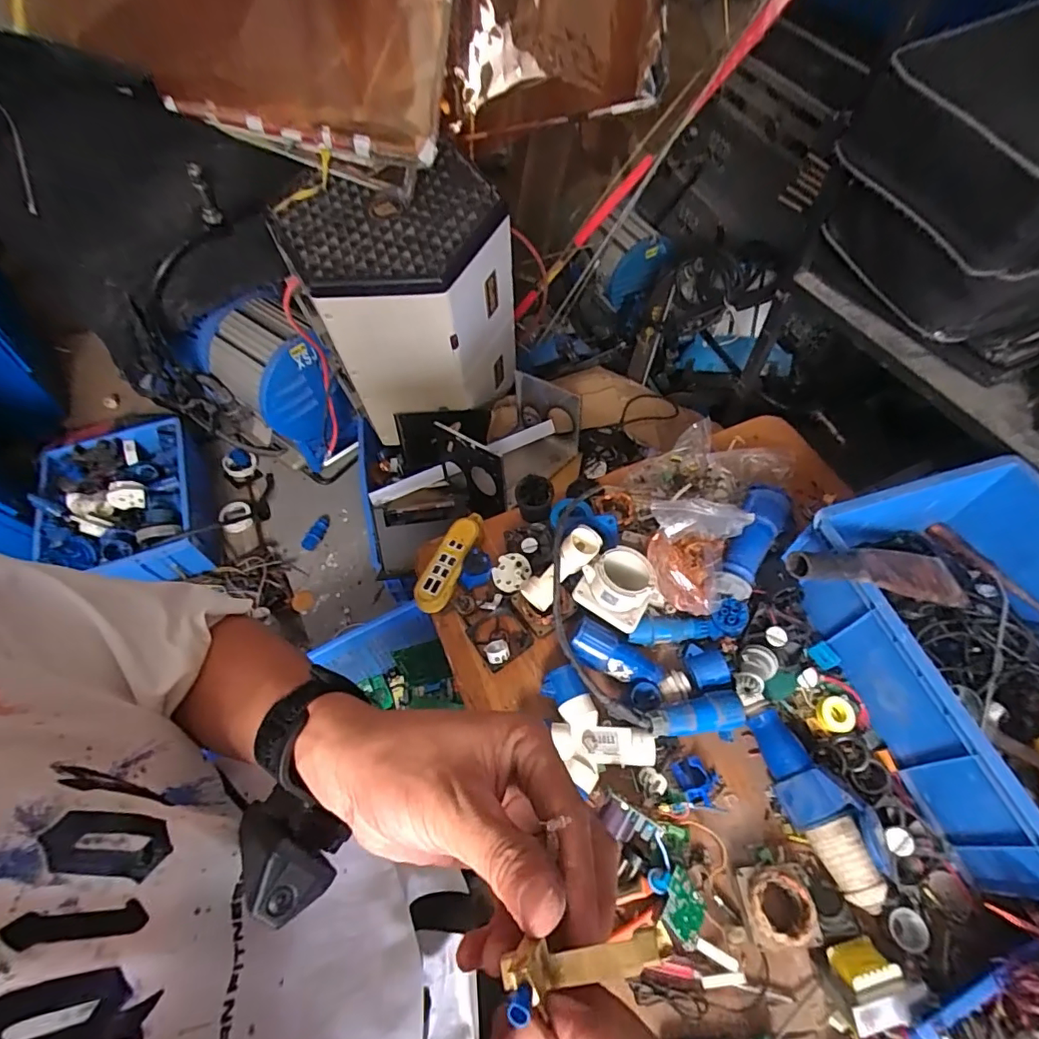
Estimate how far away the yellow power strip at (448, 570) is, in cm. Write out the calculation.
Opposite edges: (473, 513), (427, 614)
Real size ≈ 19.1 cm
Size in pixels = sqrt((473 - 427)^2 + (614 - 513)^2) = 111 px
Focal length ≈ 520 px
Depth = focal length * real size / size in pixels = 520 * 19.1 / 111 = 89.5 cm
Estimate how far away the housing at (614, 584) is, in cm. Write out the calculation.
Opposite edges: (639, 552), (598, 617)
Real size ≈ 11.6 cm
Size in pixels = sqrt((639 - 598)^2 + (617 - 552)^2) = 77 px
Depth = focal length * real size / size in pixels = 520 * 11.6 / 77 = 78.3 cm
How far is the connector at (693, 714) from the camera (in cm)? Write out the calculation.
Opposite edges: (651, 721), (744, 708)
Real size ≈ 13.3 cm
Size in pixels = sqrt((744 - 651)^2 + (721 - 708)^2) = 94 px
Depth = focal length * real size / size in pixels = 520 * 13.3 / 94 = 73.6 cm
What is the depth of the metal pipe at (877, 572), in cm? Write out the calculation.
Opposite edges: (785, 559), (966, 593)
Real size ≈ 25.4 cm
Size in pixels = sqrt((966 - 785)^2 + (593 - 559)^2) = 184 px
Depth = focal length * real size / size in pixels = 520 * 25.4 / 184 = 71.8 cm
